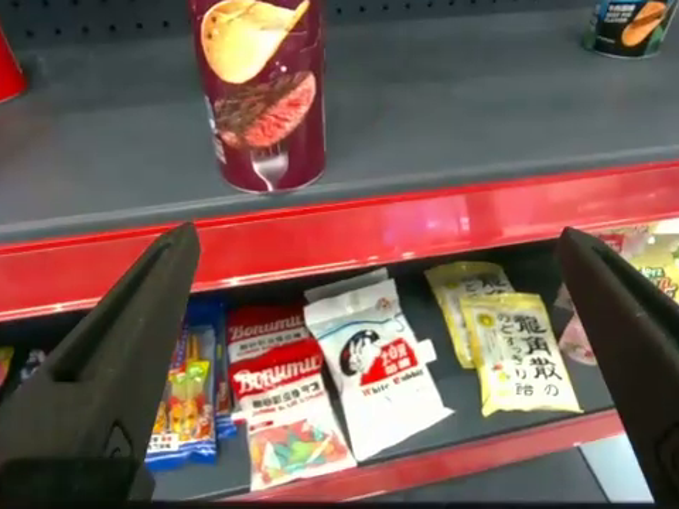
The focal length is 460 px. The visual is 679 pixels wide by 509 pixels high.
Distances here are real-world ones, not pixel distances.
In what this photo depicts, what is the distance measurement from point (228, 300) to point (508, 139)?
519mm

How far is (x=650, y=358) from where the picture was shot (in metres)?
0.090

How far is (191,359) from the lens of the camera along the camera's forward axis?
0.625 m

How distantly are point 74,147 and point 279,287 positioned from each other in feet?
1.461

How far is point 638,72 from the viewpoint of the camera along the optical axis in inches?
15.58

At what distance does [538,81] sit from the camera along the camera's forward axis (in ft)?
1.263

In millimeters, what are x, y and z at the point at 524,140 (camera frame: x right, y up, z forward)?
(124, 76, 310)

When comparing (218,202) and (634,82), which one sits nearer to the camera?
(218,202)

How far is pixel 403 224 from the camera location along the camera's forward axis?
275mm

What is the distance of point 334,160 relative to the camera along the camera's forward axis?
29.1 centimetres

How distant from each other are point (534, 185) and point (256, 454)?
17.68 inches

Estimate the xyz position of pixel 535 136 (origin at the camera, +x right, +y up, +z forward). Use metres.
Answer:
(0.133, 0.080, 0.314)

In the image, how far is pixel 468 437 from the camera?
0.583m

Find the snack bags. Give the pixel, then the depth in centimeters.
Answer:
[361,369], 60.4 centimeters

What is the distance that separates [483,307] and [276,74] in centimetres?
55.9

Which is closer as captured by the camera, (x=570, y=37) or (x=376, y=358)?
(x=570, y=37)

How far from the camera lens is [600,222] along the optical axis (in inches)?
11.83
